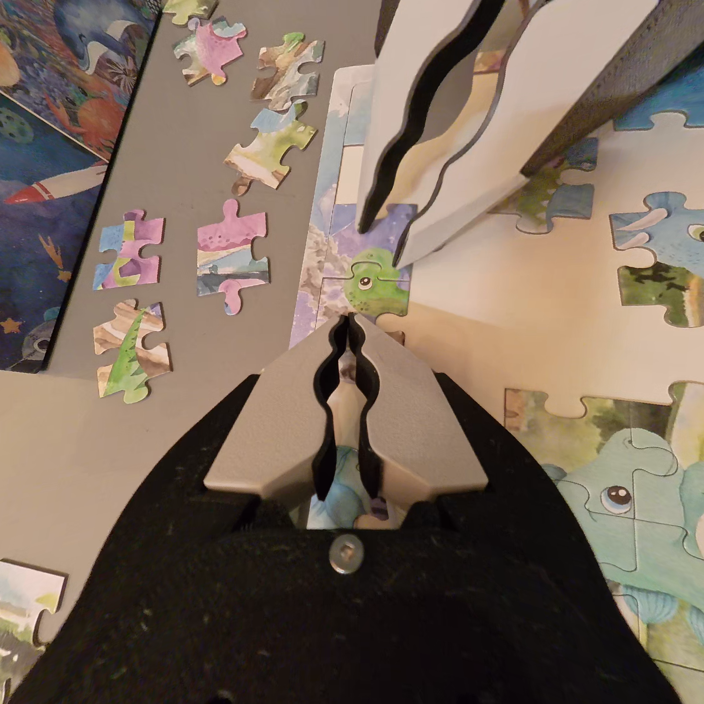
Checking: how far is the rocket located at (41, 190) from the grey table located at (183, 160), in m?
0.083 meters
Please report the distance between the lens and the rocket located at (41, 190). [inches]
7.0 inches
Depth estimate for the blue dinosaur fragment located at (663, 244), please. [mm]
134 millimeters
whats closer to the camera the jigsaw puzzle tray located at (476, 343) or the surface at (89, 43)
the jigsaw puzzle tray located at (476, 343)
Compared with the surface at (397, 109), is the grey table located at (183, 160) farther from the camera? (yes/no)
yes
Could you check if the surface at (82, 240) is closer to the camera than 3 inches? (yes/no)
no
